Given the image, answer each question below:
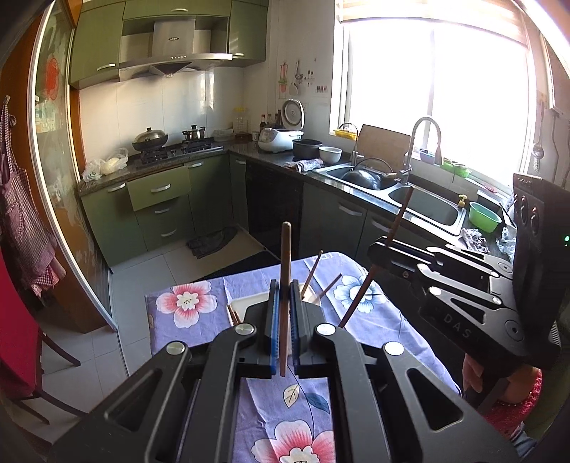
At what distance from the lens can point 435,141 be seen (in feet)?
3.347

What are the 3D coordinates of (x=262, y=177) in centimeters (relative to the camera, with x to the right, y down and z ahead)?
(-14.2, -37.2, 143.5)

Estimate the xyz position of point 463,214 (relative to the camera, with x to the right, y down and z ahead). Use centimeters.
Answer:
(89.1, -9.3, 80.9)

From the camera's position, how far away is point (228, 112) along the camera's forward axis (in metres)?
2.036

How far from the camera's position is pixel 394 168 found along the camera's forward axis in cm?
115.1

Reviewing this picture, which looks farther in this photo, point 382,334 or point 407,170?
point 407,170

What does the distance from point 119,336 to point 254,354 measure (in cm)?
153.6

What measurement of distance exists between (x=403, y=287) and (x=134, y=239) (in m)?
1.850

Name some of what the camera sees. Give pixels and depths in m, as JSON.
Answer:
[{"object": "purple flowered cloth", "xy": [185, 303], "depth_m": 0.503}, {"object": "brown wooden chopstick", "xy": [285, 256], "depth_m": 0.123}, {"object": "sink counter", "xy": [420, 207], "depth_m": 1.030}]

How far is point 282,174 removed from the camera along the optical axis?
125.3 cm

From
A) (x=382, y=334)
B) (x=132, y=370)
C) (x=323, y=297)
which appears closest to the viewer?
(x=382, y=334)

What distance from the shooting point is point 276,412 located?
11.68 inches

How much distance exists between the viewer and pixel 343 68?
127.9 centimetres

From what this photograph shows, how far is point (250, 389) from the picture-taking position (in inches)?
13.13

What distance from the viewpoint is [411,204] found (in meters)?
1.063

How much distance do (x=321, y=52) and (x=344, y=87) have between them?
1.131ft

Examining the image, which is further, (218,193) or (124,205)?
(218,193)

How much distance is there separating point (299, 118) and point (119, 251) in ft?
5.858
